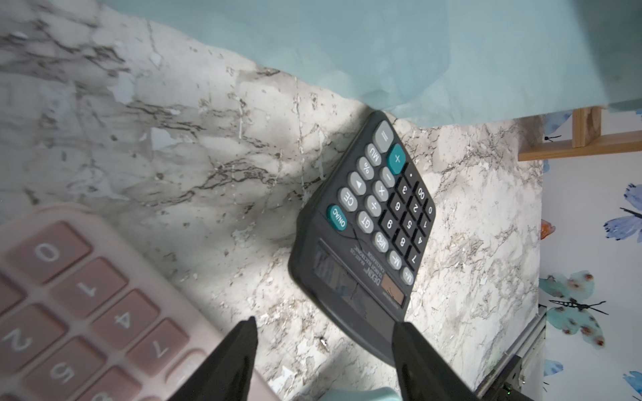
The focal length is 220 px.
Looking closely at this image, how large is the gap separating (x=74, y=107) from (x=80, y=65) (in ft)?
0.053

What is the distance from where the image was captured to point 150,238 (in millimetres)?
107

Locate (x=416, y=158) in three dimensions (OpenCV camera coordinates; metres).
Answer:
(0.091, -0.042, 0.220)

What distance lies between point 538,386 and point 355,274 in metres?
0.747

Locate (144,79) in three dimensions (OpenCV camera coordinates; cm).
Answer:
(-8.2, -5.3, 10.2)

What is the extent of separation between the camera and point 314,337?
16.3 centimetres

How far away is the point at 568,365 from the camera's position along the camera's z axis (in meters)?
0.543

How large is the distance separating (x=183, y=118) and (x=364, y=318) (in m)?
0.141

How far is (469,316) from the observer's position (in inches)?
12.13

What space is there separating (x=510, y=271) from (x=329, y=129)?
0.431 m

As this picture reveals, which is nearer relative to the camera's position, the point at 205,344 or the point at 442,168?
the point at 205,344

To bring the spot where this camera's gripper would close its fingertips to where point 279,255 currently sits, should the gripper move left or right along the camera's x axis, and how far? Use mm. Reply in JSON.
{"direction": "left", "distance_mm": 29}

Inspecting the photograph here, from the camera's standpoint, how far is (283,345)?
0.489 ft

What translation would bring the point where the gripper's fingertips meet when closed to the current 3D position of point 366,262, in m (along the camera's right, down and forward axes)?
(0.027, -0.017, 0.046)

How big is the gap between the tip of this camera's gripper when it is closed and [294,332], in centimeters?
6.9

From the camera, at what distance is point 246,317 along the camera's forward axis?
0.135m

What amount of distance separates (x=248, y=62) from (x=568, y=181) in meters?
0.678

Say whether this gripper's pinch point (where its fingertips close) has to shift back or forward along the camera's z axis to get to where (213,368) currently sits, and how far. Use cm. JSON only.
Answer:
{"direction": "back", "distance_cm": 2.9}

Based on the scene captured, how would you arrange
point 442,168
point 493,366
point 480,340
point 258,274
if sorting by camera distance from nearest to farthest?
point 258,274 < point 442,168 < point 480,340 < point 493,366

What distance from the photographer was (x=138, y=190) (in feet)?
0.339

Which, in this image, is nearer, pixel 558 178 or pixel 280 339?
pixel 280 339

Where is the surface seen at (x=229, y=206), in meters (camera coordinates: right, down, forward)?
(-0.053, 0.001, 0.126)

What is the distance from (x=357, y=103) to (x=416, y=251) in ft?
0.390

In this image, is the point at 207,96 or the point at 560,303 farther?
the point at 560,303

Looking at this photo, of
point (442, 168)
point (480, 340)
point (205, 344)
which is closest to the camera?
point (205, 344)

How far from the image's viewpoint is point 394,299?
155 mm

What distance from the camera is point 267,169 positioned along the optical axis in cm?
13.7
